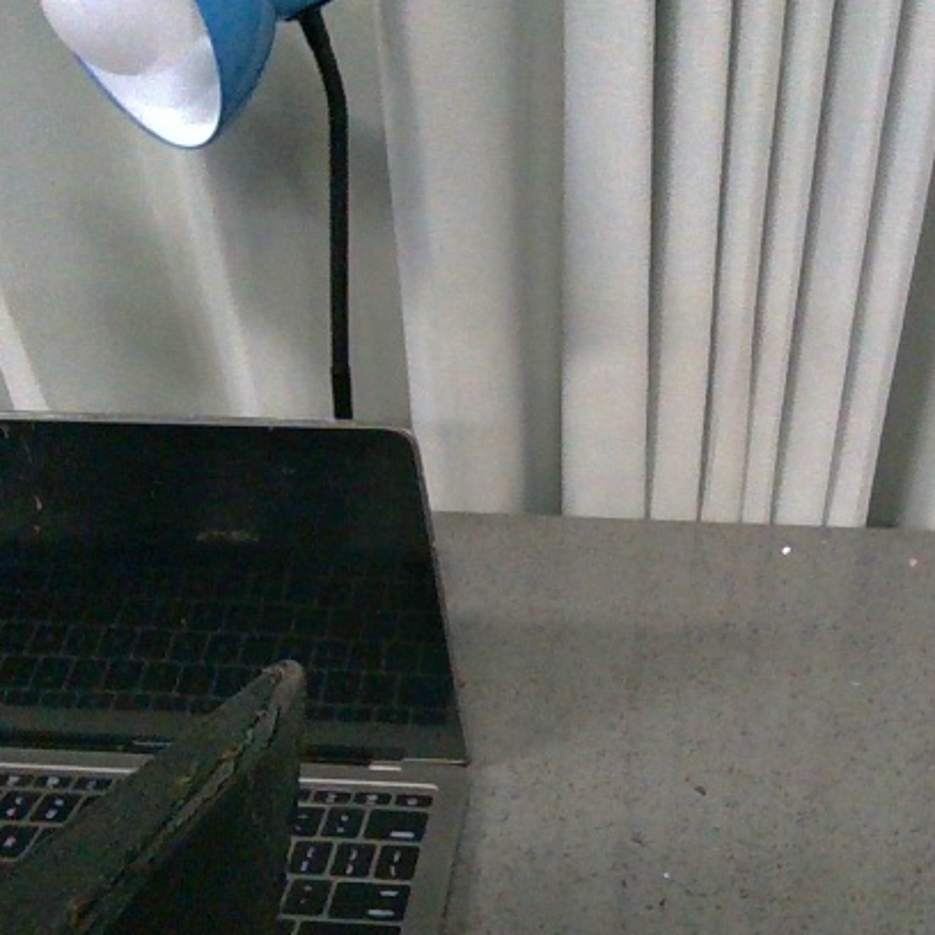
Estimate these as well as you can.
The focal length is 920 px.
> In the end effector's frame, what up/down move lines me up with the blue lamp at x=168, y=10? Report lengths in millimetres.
up by 54
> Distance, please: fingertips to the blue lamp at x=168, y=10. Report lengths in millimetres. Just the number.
368
